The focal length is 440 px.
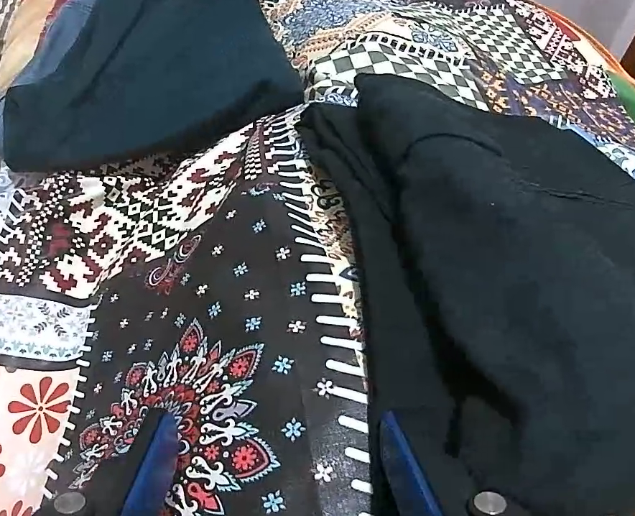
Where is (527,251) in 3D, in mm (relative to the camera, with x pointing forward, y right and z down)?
(132, 68, -3)

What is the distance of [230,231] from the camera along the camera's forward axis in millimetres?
204

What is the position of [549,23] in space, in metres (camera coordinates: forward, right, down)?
(0.554, 0.368, -0.376)

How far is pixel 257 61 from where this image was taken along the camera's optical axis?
0.369 metres

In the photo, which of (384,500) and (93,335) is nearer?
(384,500)

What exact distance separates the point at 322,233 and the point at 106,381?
127 mm

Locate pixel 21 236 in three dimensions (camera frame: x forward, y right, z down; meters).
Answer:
(0.256, -0.203, -0.020)

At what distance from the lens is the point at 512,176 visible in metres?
0.157

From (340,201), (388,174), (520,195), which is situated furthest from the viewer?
(340,201)

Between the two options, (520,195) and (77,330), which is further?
(77,330)

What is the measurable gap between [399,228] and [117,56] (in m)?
0.335

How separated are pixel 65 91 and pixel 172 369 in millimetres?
282

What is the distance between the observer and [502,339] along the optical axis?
12.3cm

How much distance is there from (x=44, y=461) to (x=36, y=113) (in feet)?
0.889

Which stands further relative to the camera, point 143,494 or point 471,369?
point 471,369

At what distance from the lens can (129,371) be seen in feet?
0.614

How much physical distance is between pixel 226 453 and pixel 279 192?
127mm

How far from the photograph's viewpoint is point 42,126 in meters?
0.294

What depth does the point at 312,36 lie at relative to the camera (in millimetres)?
410

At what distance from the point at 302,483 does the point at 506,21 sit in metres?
0.686

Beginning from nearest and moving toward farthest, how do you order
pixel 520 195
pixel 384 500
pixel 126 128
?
pixel 384 500 < pixel 520 195 < pixel 126 128

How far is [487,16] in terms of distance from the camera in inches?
22.19

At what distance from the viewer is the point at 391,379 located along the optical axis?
132 mm
